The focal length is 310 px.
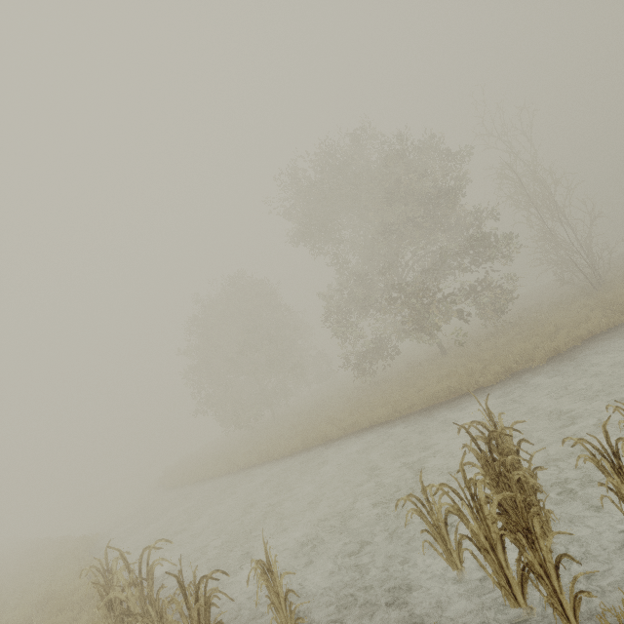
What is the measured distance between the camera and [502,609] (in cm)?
373

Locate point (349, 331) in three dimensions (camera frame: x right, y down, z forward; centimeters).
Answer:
(231, 117, 1920)

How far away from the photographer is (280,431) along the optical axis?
23656mm

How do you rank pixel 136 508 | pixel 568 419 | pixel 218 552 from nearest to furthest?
pixel 568 419 < pixel 218 552 < pixel 136 508

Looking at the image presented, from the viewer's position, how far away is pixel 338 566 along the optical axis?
5.91 meters

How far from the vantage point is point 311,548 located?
6.98 m

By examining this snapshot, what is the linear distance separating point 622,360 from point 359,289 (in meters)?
14.3

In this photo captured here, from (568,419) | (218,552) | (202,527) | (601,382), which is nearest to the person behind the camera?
(568,419)

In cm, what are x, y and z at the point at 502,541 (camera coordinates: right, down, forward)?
(220, 265, 360)

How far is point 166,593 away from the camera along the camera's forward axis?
7.88 metres

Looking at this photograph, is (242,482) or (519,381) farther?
(242,482)

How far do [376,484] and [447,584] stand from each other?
4.30 metres

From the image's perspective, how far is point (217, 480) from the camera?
18.7 meters

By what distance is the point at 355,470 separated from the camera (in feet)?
33.9

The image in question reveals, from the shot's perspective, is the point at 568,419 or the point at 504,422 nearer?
the point at 568,419

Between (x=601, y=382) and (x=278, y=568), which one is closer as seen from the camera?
(x=278, y=568)

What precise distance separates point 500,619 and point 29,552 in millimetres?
30879

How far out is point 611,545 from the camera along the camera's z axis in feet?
12.8

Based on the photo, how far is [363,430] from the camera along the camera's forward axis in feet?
46.7
